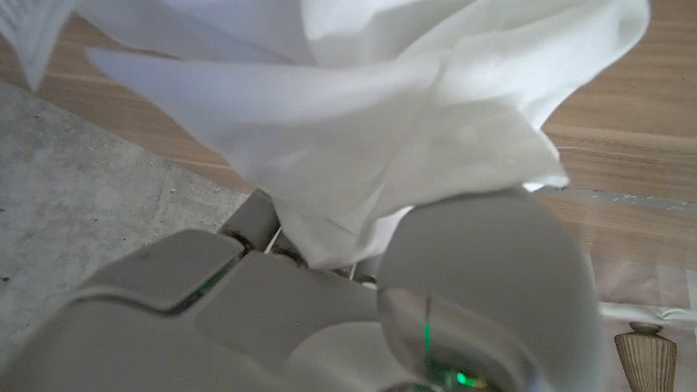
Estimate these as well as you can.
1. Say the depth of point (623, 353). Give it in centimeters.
Approximately 37.4cm.
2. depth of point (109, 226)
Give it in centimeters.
Approximately 32.4cm.
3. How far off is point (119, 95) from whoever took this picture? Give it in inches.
Approximately 8.3in.
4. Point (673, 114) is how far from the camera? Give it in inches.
Approximately 4.2in.
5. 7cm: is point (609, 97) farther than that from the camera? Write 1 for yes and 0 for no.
1
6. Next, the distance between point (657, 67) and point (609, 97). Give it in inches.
Approximately 0.7in.
